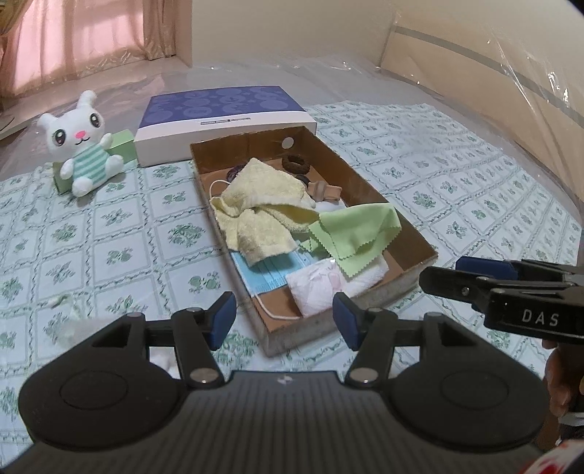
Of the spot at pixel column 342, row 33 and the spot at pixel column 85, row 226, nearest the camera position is the spot at pixel column 85, row 226.
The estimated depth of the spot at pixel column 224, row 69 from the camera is 40.0 in.
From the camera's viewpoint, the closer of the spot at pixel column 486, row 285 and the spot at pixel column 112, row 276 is the spot at pixel column 486, row 285.
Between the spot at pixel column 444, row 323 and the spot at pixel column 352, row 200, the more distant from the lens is the spot at pixel column 352, row 200.
